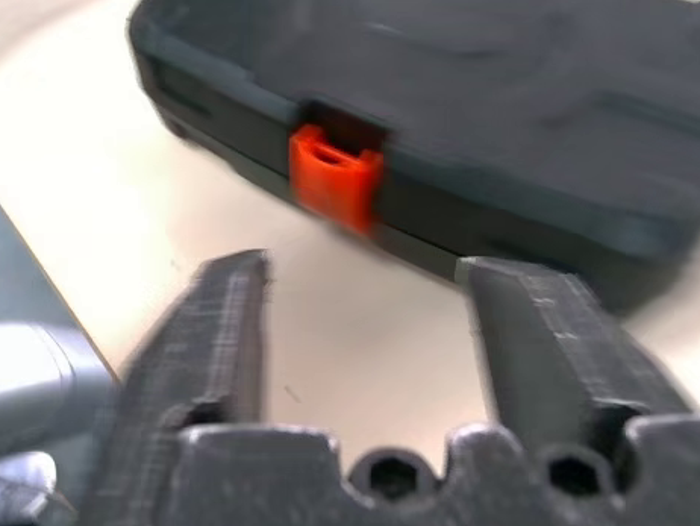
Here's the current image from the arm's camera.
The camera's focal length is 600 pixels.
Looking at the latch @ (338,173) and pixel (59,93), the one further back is pixel (59,93).
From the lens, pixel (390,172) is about 19 centimeters away.
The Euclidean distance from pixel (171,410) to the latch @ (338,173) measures 13 centimeters.
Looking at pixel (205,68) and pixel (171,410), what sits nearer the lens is pixel (171,410).
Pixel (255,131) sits 21 centimeters from the camera.
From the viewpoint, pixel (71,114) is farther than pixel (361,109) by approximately 9 centimeters.
